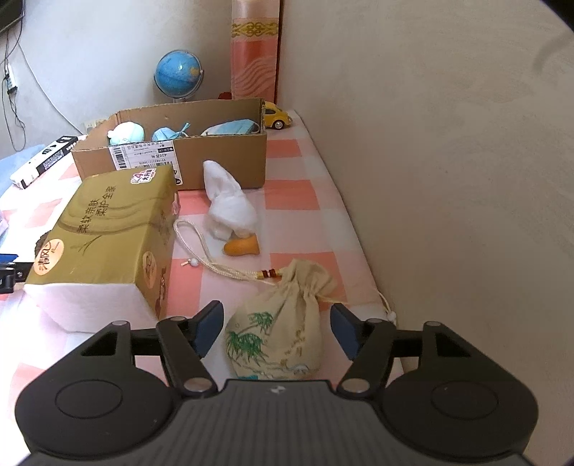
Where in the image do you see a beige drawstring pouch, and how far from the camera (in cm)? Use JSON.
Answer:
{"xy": [280, 333], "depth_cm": 12.8}

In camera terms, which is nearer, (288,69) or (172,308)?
(172,308)

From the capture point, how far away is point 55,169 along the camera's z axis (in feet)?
1.099

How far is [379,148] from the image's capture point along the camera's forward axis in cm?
19.9

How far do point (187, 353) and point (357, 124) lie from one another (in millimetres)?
246

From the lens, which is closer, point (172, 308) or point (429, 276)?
point (429, 276)

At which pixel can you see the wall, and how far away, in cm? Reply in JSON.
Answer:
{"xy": [448, 179], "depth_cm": 12.3}

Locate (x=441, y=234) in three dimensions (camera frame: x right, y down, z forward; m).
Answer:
(0.094, -0.006, 0.133)

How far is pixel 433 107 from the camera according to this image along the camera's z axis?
124 mm

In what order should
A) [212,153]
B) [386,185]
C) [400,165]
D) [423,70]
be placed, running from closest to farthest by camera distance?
[423,70]
[400,165]
[386,185]
[212,153]

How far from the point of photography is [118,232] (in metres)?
0.150

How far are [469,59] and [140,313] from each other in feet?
0.770

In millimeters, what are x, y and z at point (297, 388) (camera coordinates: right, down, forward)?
(4, 33, 56)

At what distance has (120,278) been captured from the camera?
0.128m

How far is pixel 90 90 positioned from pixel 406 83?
4.841 ft

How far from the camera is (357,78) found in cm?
21.8

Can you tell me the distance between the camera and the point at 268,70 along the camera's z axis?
2.383 feet

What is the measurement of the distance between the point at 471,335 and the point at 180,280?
0.660 ft

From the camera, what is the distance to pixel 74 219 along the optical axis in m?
0.157

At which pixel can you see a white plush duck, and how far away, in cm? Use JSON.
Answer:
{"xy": [231, 206], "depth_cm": 20.6}

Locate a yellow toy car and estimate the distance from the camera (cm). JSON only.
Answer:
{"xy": [277, 115], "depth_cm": 40.6}
